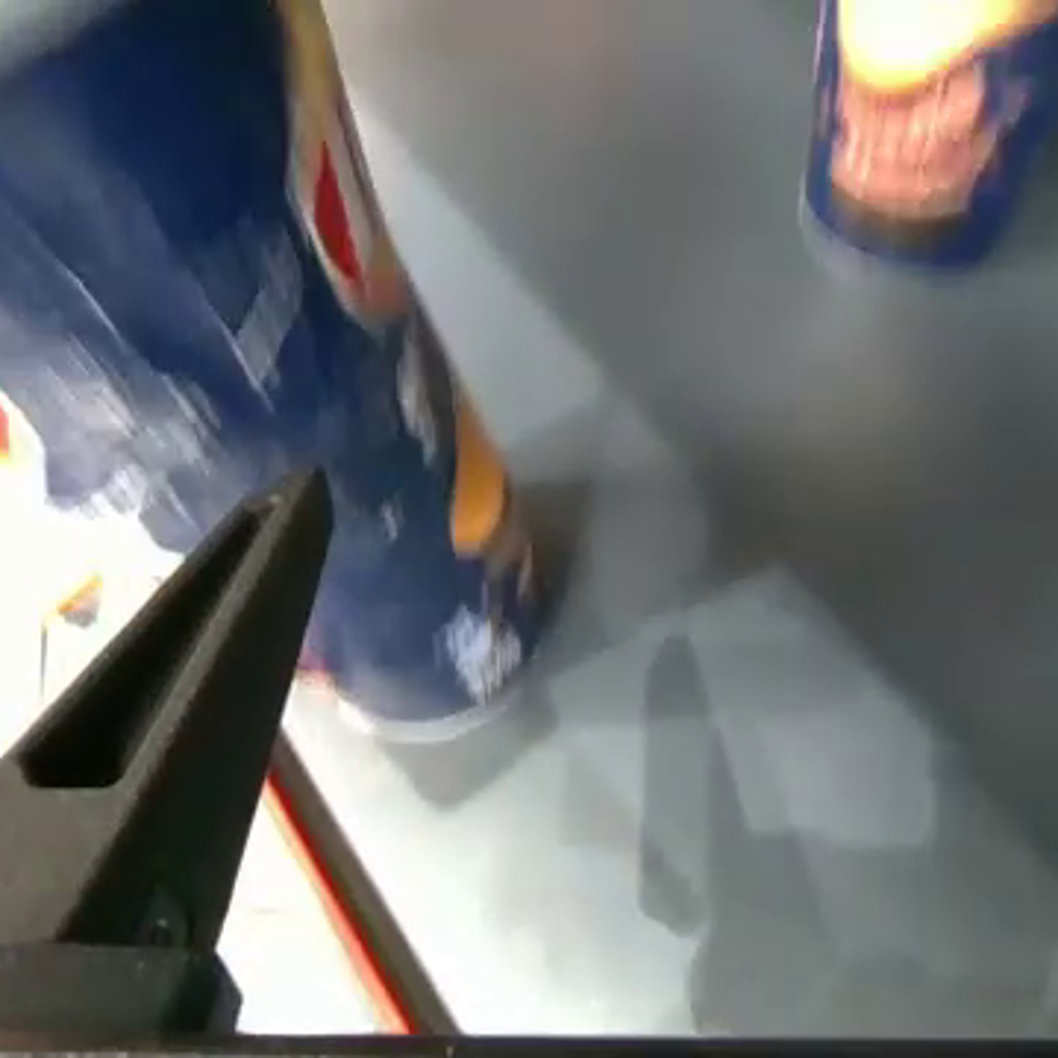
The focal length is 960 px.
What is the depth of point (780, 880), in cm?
23.9
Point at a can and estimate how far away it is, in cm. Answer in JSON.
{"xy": [941, 72], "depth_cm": 22.8}
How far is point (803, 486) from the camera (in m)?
0.281
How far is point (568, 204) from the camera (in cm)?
32.9
